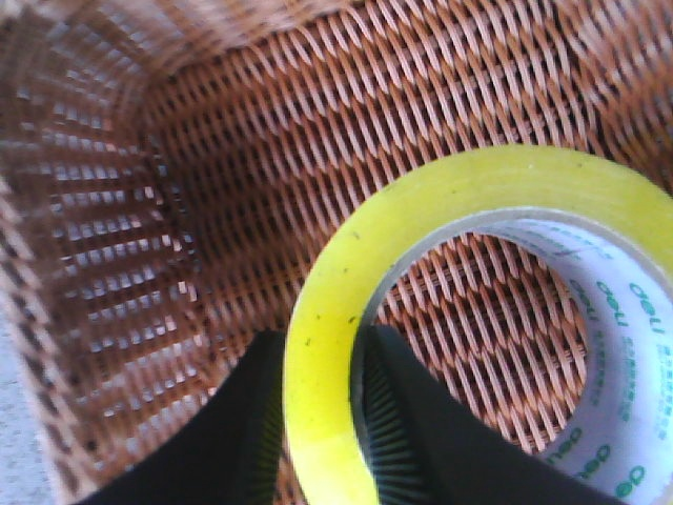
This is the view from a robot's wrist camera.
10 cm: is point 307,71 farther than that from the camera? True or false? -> True
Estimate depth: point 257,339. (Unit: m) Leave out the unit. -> 0.108
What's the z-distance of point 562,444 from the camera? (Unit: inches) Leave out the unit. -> 5.7
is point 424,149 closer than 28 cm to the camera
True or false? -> True
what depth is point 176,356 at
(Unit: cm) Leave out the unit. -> 20.5
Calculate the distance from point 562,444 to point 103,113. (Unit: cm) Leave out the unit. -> 20.4
